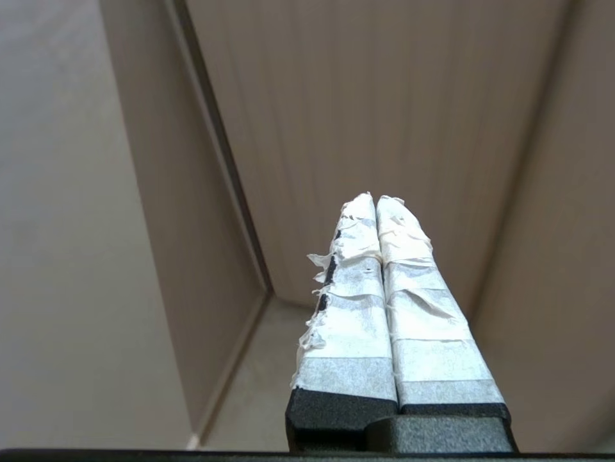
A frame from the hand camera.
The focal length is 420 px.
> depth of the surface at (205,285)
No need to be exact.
74 centimeters
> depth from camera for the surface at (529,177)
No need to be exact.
50 centimeters
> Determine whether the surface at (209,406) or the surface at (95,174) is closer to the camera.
the surface at (95,174)
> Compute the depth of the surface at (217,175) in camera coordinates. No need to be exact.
71 centimeters
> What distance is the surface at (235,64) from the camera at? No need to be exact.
54 centimeters
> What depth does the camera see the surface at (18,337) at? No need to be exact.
41 centimeters
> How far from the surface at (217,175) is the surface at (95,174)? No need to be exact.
26 centimeters
